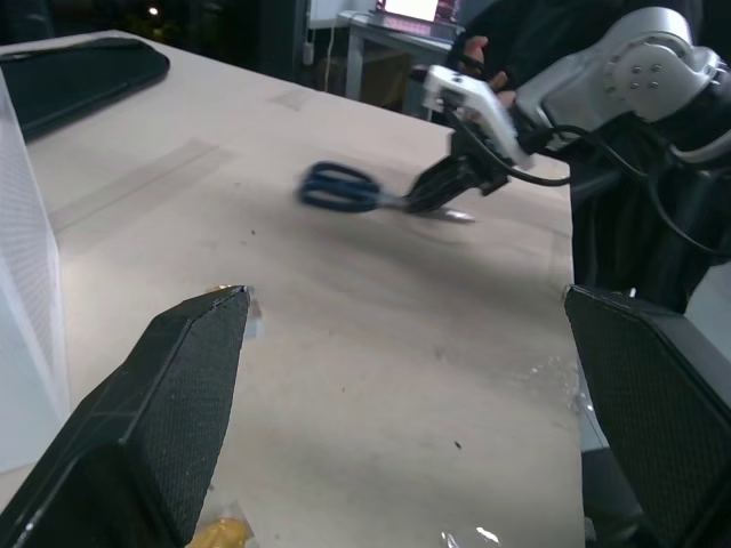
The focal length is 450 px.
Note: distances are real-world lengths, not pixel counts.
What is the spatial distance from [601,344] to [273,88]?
68.4 centimetres

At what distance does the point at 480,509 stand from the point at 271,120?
1.651 ft

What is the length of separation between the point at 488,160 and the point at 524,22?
2.119 feet

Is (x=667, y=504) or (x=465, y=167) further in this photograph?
(x=465, y=167)

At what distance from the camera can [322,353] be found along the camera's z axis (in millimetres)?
286

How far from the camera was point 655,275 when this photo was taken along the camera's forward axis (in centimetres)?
85.8

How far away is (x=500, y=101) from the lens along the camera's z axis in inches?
14.07

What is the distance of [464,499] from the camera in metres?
0.226

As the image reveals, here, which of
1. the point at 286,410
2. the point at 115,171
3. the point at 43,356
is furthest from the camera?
the point at 115,171

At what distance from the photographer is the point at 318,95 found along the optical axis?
2.254 ft

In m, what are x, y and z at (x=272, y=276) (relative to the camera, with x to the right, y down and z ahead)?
(-0.069, 0.002, 0.335)

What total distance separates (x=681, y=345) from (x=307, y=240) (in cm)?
32.7

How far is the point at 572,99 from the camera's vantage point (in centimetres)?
33.0

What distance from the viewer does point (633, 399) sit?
0.249ft

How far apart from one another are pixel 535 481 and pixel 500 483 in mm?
21

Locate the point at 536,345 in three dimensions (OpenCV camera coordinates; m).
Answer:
(0.123, 0.051, 0.326)

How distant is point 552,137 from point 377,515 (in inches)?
11.40

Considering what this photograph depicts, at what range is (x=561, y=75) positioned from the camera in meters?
0.334

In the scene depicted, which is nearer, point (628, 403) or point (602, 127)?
point (628, 403)

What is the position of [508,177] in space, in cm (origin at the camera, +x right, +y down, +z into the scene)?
(11.8, -8.0, 37.3)

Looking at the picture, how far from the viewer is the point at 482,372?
29.6 centimetres

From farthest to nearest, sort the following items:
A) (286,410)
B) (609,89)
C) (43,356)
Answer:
1. (609,89)
2. (286,410)
3. (43,356)

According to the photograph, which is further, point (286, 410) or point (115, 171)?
point (115, 171)
